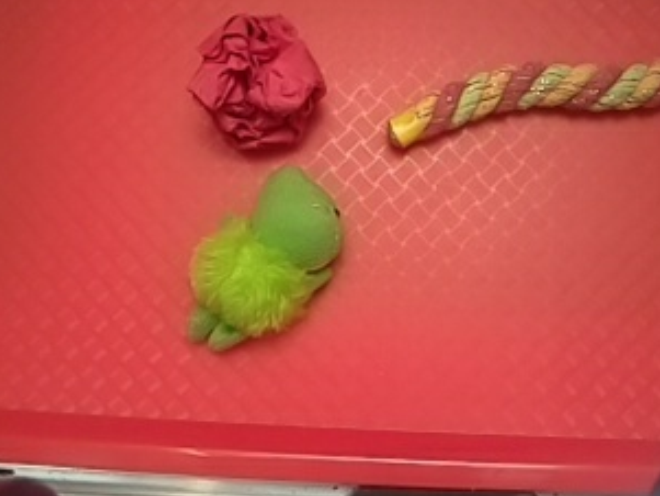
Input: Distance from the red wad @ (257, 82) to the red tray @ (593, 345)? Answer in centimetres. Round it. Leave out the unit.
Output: 17
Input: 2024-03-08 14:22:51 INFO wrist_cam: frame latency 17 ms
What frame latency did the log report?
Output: The log reported a frame latency of 17 ms.
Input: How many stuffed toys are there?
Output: There is one stuffed toy.
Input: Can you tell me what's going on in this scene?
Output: A few objects are lying on a red surface with a woven-looking texture, seen from above. There is a fuzzy green plush toy near the middle, a crumpled red wad above it, and a colourful twisted rope coming in from the right. Along the bottom, the red surface ends in a raised edge.
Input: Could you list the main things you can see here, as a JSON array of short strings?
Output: ["crumpled red ball", "green plush toy", "twisted multicoloured rope", "red tray"]
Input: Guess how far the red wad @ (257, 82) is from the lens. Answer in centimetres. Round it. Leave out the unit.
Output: 28
